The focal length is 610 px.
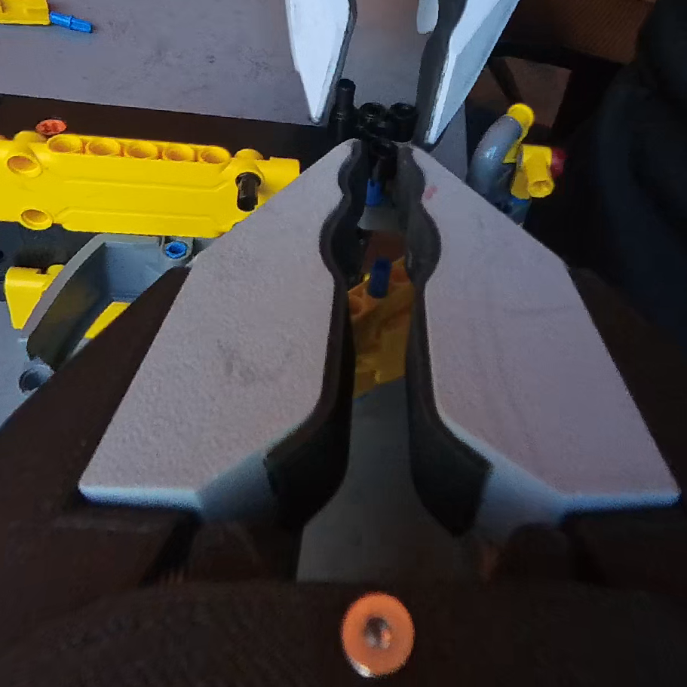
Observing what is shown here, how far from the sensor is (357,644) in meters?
0.058

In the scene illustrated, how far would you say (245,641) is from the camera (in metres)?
0.057

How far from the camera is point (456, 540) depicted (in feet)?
0.622

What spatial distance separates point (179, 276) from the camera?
0.313 ft

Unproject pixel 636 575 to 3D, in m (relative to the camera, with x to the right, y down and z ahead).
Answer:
(0.028, 0.021, 0.062)

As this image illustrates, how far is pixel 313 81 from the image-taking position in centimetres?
14.3

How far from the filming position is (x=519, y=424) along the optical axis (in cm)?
7.4

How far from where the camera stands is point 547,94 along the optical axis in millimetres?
1202

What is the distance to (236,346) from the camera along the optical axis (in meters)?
0.084

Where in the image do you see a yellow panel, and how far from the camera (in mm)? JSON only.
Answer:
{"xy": [122, 182], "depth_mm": 138}
